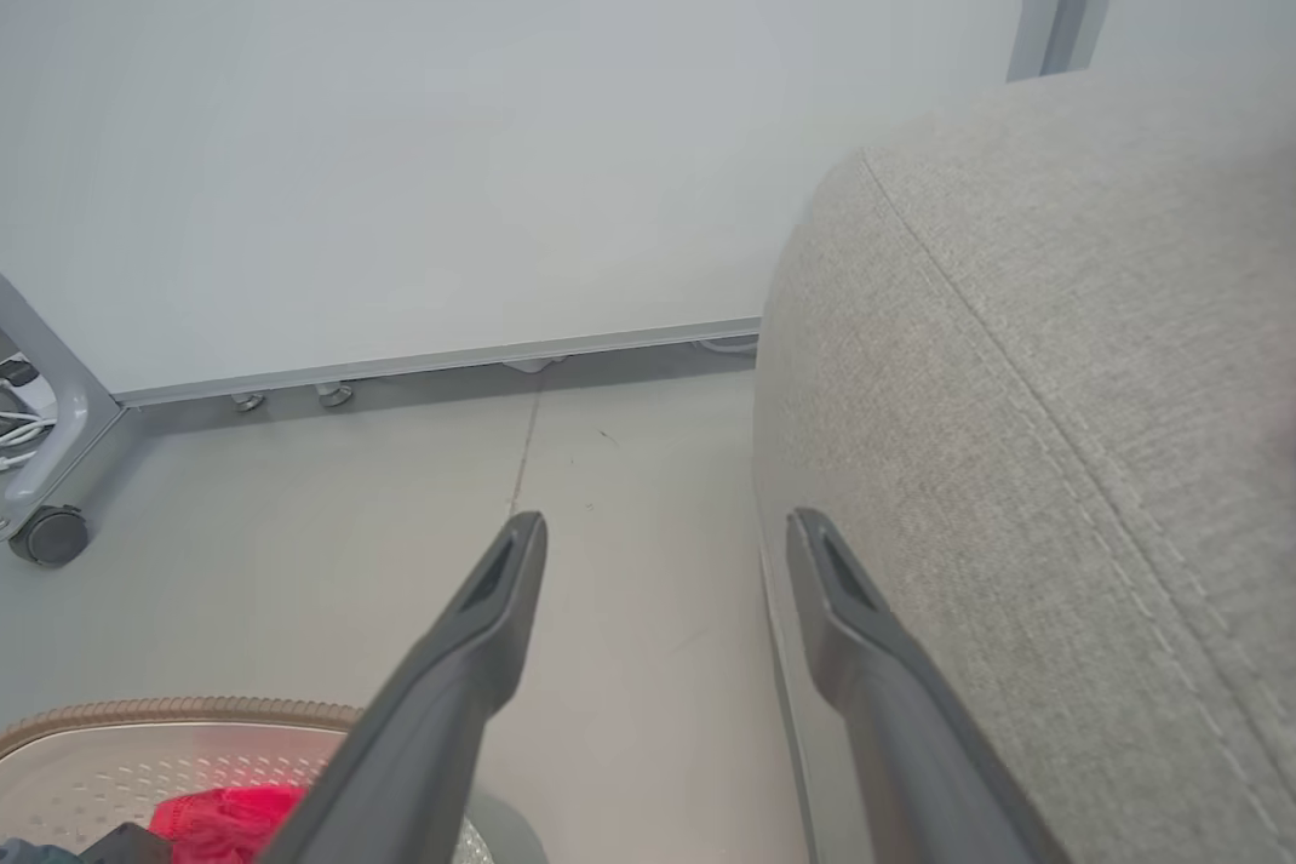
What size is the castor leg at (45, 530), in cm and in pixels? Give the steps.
True size ≈ 5.8 cm
Opposite edges: (30, 515), (74, 559)
Size in the image = √((74 − 30)² + (559 − 515)²) = 62 px
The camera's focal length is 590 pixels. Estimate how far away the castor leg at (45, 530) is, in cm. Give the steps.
Depth = focal length × true size ÷ size in the image = 590 × 5.8 ÷ 62 = 55.2 cm
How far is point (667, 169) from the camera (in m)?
0.523
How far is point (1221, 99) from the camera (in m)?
0.180
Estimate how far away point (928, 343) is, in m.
0.169
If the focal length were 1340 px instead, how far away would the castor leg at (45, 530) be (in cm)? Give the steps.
Depth = focal length × true size ÷ size in the image = 1340 × 5.8 ÷ 62 = 125.4 cm
